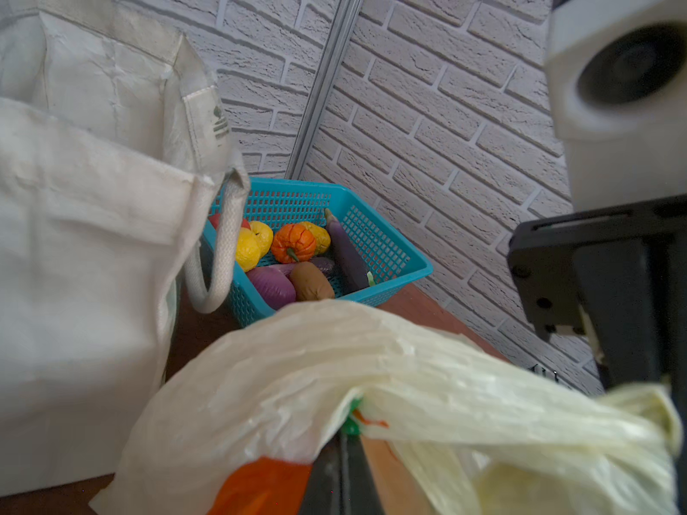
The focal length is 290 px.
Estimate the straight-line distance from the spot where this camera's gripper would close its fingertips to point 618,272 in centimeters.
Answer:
10.5

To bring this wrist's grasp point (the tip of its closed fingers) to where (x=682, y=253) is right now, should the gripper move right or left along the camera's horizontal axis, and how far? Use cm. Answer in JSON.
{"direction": "right", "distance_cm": 10.3}

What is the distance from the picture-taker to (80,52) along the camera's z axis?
28.3cm

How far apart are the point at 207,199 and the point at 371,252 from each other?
0.48m

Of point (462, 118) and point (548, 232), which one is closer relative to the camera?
point (548, 232)

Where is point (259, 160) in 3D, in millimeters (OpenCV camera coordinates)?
(-201, -216, 701)

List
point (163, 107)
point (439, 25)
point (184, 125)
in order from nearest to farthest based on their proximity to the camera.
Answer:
point (184, 125) → point (163, 107) → point (439, 25)

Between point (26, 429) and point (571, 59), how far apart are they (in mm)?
315

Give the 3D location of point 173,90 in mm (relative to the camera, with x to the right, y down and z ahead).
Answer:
(-166, -152, 287)

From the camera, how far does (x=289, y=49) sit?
59.2 centimetres

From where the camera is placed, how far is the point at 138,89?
0.31 m

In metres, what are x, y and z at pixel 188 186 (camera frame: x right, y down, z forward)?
(-0.064, -0.027, 0.121)

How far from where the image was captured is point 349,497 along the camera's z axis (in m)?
0.06

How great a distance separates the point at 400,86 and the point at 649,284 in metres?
0.65

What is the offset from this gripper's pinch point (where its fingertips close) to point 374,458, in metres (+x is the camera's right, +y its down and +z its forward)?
(0.025, 0.088, 0.121)

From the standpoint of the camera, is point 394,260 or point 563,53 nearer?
point 563,53

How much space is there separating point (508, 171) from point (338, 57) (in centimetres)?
43.8

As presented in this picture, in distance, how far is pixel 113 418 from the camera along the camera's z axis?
7.60 inches

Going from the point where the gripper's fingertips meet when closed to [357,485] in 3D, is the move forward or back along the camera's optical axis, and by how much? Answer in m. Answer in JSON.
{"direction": "back", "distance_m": 0.028}

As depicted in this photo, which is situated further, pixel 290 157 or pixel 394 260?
pixel 290 157

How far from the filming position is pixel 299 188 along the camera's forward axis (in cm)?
53.6

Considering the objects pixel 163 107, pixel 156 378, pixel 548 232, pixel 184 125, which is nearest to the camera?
pixel 548 232

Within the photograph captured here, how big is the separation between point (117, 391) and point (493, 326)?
69.6 centimetres

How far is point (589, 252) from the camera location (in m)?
0.10

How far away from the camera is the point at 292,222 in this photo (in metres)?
0.56

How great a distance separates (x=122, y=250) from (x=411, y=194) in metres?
0.62

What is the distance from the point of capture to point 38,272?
0.425ft
